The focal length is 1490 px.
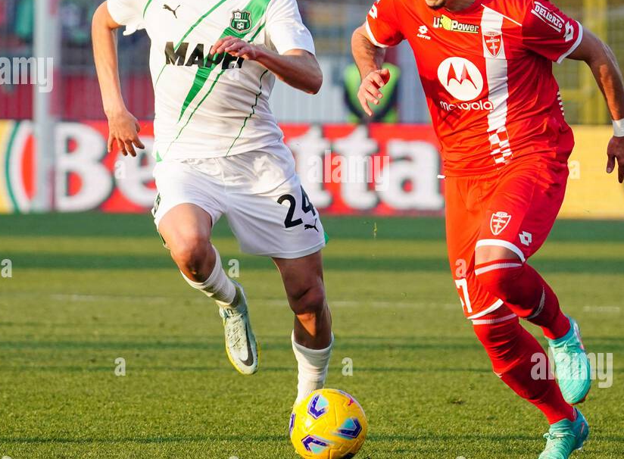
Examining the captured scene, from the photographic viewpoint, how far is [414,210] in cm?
1829

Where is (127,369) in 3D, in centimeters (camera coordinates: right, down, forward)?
(-95, 72, 768)

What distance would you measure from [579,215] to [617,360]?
1158 centimetres

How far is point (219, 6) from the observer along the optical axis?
5943 millimetres

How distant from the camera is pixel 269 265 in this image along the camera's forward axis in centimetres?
1372

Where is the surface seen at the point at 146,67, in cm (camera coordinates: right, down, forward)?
(-225, -220, 2022)

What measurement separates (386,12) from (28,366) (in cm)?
299

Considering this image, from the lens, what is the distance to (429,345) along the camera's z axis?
8.77 meters

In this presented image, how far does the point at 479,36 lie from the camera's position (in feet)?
18.7

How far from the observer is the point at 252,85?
19.7 feet

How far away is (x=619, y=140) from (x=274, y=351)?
11.1ft

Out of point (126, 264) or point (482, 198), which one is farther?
point (126, 264)

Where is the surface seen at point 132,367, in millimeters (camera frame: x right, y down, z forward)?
(-929, 717, 7744)

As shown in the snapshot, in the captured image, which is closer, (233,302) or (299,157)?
(233,302)

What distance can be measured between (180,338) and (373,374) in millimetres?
1690

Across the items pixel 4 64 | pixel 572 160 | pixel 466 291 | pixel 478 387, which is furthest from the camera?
pixel 4 64

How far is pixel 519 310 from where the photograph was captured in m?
5.54

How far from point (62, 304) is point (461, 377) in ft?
12.1

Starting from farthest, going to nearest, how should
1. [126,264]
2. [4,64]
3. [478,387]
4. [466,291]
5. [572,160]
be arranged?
[4,64] > [572,160] > [126,264] > [478,387] > [466,291]

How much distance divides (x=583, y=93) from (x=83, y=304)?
1024cm

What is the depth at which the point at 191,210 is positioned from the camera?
586 cm

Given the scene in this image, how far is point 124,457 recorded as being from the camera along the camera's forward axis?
18.0 feet

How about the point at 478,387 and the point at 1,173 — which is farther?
the point at 1,173
